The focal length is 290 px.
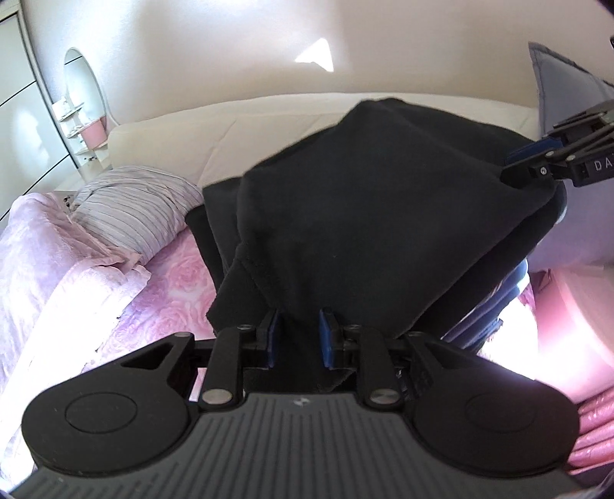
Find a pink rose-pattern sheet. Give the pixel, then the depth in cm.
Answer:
(169, 299), 60.5 cm

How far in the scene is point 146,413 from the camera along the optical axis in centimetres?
5.0

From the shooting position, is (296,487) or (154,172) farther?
(154,172)

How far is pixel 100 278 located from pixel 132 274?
93 millimetres

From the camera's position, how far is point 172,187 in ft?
2.502

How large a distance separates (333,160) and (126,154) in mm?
1040

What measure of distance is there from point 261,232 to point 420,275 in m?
0.112

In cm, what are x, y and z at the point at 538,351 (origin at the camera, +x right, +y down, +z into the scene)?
(43.1, 19.1, 36.5)

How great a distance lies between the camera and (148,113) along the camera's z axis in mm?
993

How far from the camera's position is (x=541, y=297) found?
0.451 m

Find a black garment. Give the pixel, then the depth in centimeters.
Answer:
(364, 215), 19.4 centimeters

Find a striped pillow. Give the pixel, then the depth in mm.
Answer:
(134, 210), 702 mm

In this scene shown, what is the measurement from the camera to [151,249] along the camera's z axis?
695 mm

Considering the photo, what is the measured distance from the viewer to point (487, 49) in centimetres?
45.3

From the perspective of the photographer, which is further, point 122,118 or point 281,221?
point 122,118

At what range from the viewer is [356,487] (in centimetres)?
3.7

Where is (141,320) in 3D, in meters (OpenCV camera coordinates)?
(-0.387, 0.174, 0.591)

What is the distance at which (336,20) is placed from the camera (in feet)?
1.840

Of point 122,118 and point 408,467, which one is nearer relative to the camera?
point 408,467

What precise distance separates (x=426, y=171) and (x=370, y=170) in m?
0.045
